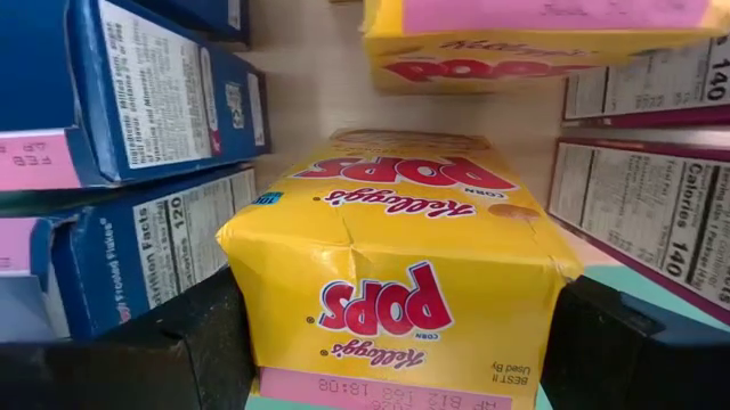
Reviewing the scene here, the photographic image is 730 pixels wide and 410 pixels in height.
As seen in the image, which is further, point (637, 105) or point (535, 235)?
point (637, 105)

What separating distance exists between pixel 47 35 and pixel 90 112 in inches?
0.65

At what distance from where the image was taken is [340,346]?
8.3cm

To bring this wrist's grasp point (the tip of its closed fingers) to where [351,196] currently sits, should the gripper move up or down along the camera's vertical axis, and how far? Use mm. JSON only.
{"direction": "up", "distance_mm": 21}

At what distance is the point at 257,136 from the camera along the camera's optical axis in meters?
0.177

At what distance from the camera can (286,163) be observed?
200mm

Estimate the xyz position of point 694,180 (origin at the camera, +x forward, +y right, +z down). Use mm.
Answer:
(103, 94, -7)

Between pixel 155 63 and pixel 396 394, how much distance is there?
0.350 ft

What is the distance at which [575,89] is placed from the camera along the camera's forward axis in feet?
0.558

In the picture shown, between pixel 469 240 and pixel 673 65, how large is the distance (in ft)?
0.314

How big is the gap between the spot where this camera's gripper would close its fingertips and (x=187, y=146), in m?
0.075

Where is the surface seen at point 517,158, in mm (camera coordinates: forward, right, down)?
(190, 80, -25)

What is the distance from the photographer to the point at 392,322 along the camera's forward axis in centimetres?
7.9

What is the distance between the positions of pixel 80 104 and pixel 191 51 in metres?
0.049

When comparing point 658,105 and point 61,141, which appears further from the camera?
point 658,105

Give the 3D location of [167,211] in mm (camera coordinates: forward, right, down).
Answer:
(119, -64, 2)

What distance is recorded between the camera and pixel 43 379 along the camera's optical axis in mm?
36

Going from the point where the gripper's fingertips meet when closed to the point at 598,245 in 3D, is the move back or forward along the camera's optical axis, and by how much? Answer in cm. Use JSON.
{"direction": "forward", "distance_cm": 3.7}

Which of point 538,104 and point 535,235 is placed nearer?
point 535,235

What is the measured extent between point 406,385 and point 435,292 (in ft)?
0.084

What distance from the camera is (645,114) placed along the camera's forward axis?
12.4cm

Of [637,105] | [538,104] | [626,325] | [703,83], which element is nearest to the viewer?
[626,325]

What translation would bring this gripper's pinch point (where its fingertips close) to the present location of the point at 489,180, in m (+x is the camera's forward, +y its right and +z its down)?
(0.009, 0.030, -0.027)

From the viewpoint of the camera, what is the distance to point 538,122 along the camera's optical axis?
0.608ft

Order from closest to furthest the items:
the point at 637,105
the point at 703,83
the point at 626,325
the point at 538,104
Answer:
the point at 626,325, the point at 703,83, the point at 637,105, the point at 538,104

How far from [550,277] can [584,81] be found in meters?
0.130

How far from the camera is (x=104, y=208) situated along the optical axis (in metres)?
0.094
